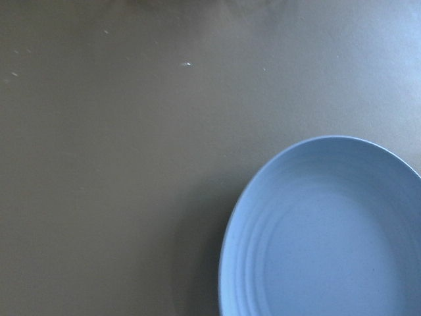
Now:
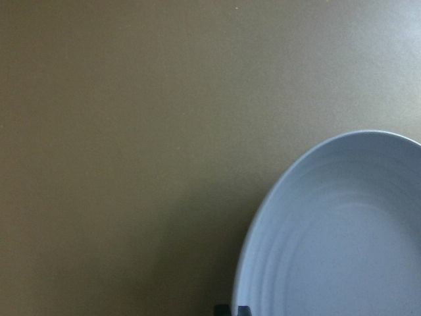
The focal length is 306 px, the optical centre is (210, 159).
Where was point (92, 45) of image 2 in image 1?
[147, 103]
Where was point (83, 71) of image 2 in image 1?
[141, 124]
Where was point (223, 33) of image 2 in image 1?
[245, 87]
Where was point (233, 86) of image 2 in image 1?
[253, 131]
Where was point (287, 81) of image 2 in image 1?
[297, 126]
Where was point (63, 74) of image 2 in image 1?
[127, 127]
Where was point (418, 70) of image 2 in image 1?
[408, 110]
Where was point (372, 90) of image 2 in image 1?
[367, 130]
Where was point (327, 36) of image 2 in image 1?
[330, 85]
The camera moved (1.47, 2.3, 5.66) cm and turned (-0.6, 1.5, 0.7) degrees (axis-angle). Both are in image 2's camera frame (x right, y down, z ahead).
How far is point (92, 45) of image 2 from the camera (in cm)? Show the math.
In image 1: (147, 103)
Lens distortion: small
Corrected for the turn = (147, 103) rotated by (0.6, -1.5, -0.7) degrees = (138, 100)
Disparity in y = 100 - 45 = 55 px
Pixels from centre = 100 - 159 = -59 px
Depth = (focal length * move down - pixels from centre * move ahead) / disparity = (306 * 2.3 - (-59) * 5.66) / 55 = (703.8 - (-333.94)) / 55 = 1037.74 / 55 = 18.9 cm
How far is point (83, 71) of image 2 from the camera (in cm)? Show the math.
In image 1: (141, 124)
Lens distortion: small
Corrected for the turn = (141, 124) rotated by (0.6, -1.5, -0.7) degrees = (132, 121)
Disparity in y = 121 - 71 = 50 px
Pixels from centre = 121 - 159 = -38 px
Depth = (focal length * move down - pixels from centre * move ahead) / disparity = (306 * 2.3 - (-38) * 5.66) / 50 = (703.8 - (-215.08)) / 50 = 918.88 / 50 = 18.4 cm
